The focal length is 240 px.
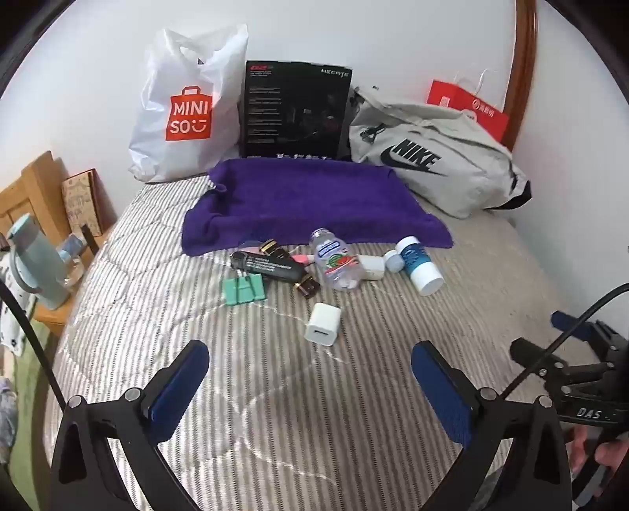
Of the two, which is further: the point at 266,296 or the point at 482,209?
the point at 482,209

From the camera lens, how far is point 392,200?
0.425 metres

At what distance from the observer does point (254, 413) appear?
0.171 m

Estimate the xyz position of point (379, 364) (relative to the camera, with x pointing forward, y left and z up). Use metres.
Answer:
(0.211, -0.065, -0.087)

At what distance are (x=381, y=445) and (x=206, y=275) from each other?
25.4cm

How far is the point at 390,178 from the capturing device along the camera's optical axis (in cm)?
43.9

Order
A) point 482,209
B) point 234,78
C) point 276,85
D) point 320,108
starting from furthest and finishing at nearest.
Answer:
point 482,209 > point 320,108 > point 276,85 > point 234,78

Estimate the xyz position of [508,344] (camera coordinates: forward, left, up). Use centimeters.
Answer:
(23.1, -26.4, -9.6)

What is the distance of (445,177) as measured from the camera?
387 mm

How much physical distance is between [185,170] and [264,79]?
236 mm

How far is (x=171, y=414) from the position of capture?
0.066 m

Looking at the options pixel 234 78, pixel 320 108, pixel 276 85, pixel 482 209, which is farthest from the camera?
pixel 482 209

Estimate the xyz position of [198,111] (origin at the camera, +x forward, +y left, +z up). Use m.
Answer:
(0.315, 0.194, 0.279)

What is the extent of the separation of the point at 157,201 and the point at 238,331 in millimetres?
316

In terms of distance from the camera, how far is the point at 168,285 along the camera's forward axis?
0.811 feet

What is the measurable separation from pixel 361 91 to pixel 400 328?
18.46 inches

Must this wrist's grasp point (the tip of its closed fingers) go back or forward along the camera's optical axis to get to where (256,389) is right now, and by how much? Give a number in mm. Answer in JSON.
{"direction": "forward", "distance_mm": 55}

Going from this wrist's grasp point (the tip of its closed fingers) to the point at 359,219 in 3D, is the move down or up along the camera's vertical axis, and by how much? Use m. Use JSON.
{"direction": "up", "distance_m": 0.104}

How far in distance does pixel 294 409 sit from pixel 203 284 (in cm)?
16.8

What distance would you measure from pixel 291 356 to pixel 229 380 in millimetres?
60

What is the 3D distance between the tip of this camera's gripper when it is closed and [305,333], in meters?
0.092

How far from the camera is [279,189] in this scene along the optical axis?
402 millimetres

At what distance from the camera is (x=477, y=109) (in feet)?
1.288

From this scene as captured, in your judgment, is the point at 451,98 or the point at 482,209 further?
the point at 482,209

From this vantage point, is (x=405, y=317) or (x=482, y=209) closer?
(x=405, y=317)

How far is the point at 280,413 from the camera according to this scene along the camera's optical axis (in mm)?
174

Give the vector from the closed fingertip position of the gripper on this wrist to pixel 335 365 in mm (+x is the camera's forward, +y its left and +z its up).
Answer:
(77, -23, -49)
